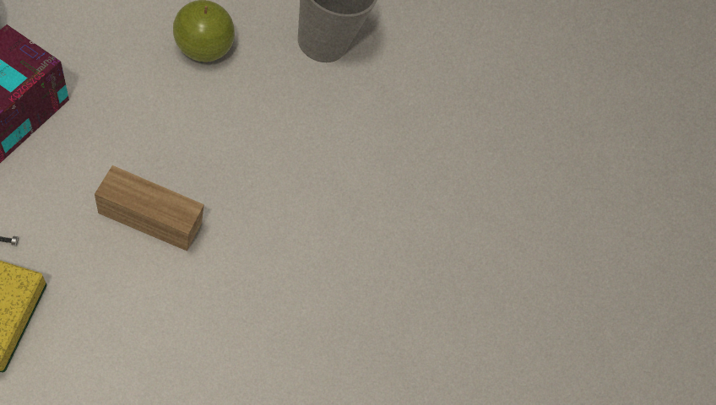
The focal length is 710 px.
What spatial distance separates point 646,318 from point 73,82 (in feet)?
2.244

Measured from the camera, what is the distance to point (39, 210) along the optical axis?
27.23 inches

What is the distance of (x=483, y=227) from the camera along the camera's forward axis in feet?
2.643

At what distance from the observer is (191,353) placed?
669mm

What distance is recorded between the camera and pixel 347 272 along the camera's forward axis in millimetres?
742

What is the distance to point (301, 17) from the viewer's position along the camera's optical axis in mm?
798

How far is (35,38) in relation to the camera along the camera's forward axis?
30.28 inches

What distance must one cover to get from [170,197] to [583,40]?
606 millimetres

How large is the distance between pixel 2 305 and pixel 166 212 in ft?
0.527

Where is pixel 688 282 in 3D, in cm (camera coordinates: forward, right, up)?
(84.2, 39.1, -9.4)

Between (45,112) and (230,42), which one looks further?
(230,42)

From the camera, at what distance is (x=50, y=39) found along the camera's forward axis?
0.773 meters

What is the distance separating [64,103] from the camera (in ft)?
2.437

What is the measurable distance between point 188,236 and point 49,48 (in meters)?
0.278

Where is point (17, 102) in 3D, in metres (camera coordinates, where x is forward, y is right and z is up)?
(0.663, -0.317, 0.093)

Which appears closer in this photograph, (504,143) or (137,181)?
(137,181)

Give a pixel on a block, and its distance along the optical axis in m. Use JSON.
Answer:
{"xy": [149, 207], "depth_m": 0.672}

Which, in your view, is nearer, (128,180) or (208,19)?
(128,180)
